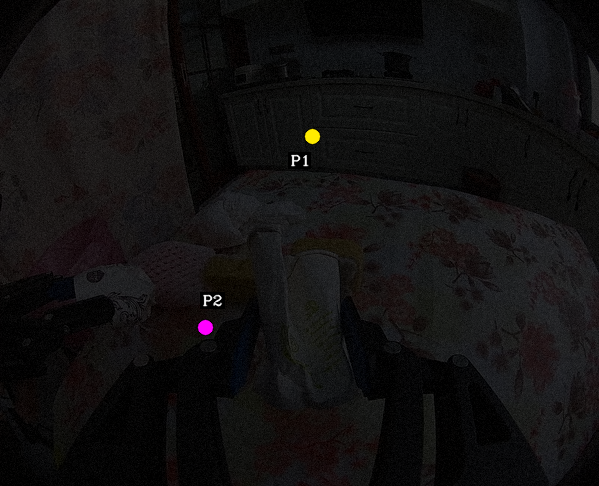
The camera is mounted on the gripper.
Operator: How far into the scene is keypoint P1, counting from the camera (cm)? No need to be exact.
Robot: It's 154 centimetres away.
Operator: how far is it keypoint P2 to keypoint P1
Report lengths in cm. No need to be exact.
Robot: 161 centimetres or so.
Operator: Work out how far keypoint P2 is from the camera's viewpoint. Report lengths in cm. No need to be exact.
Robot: Its depth is about 21 centimetres.
